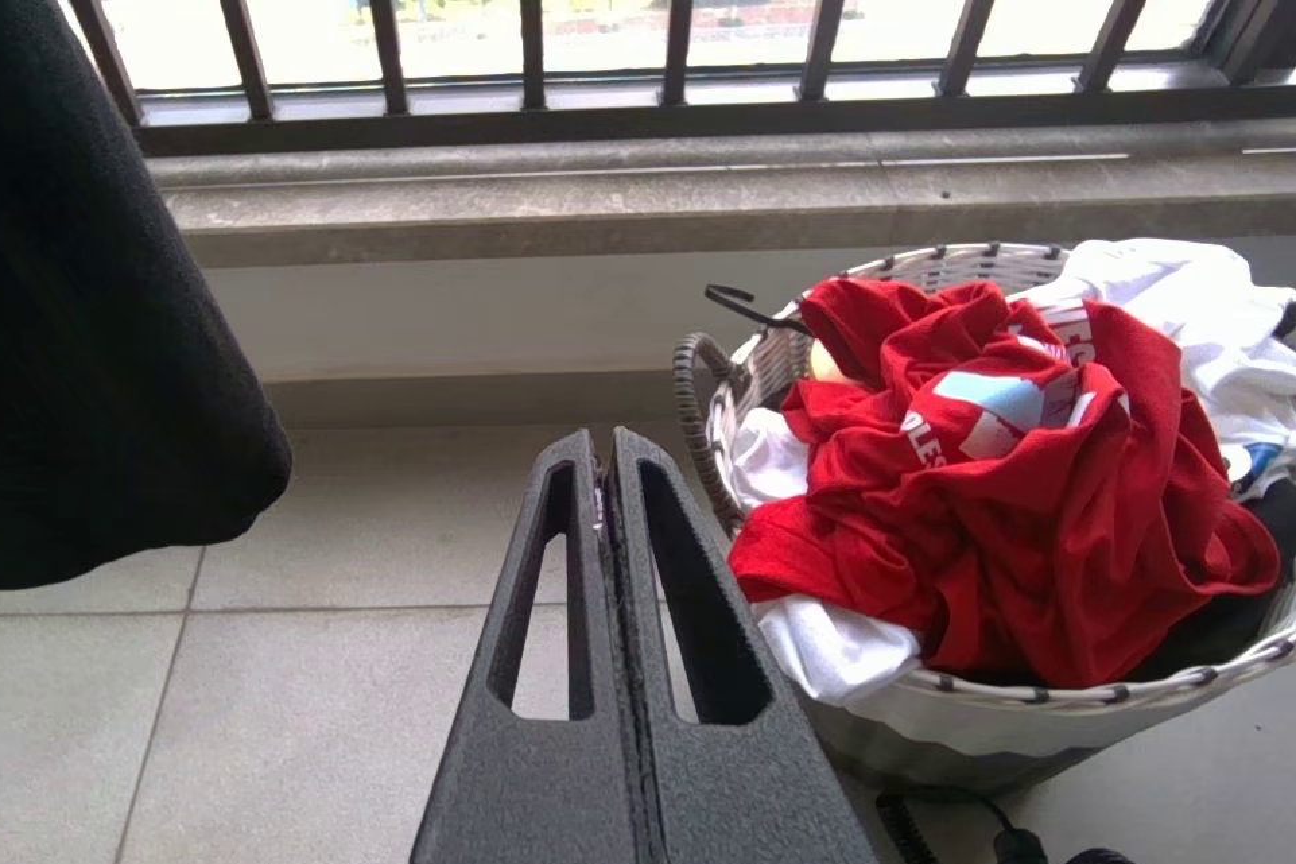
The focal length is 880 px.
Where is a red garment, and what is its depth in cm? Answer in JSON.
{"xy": [1015, 520], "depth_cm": 41.7}
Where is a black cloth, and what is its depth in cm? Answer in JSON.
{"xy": [1213, 635], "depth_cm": 45.6}
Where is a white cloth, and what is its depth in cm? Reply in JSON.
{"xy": [1171, 281], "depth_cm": 56.2}
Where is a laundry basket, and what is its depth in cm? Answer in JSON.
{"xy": [943, 729], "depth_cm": 48.8}
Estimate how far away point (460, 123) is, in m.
0.797
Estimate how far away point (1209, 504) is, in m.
0.436
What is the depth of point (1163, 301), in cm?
55.3
